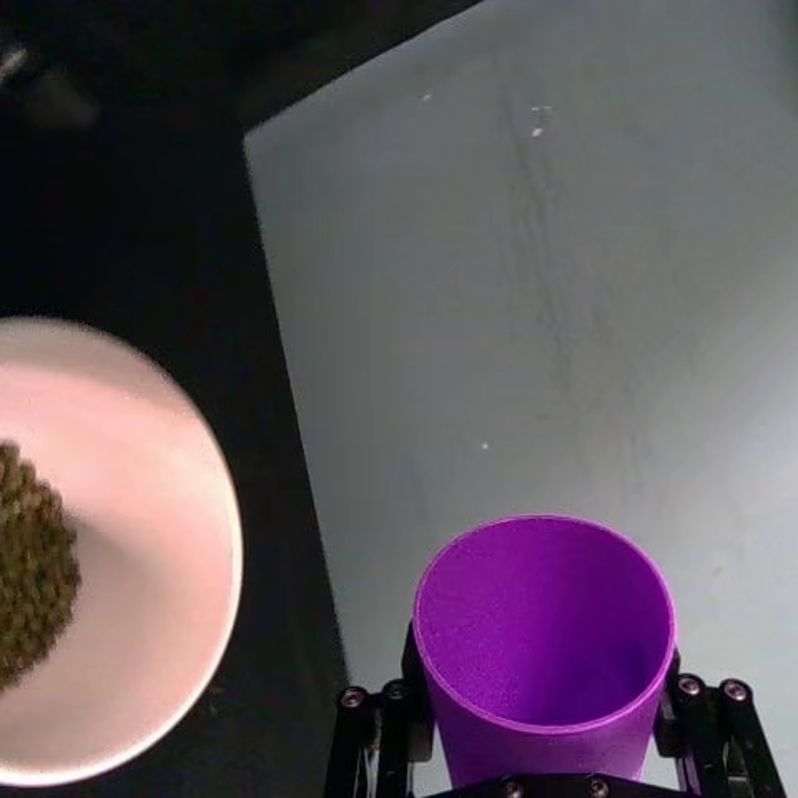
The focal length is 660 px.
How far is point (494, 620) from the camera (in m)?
0.16
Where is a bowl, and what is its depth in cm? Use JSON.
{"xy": [145, 501], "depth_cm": 25.7}
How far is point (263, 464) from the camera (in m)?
0.41
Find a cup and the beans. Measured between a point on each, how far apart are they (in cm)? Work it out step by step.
Cup: at (542, 624), depth ≈ 16.2 cm
Beans: at (2, 567), depth ≈ 22.6 cm
Offset across the image ≈ 18.3 cm
Depth offset = 22.6 - 16.2 = 6.4 cm
Total distance = sqrt(offset across the image^2 + depth offset^2) = sqrt(18.3^2 + 6.4^2) = 19.4 cm
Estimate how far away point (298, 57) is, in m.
0.69
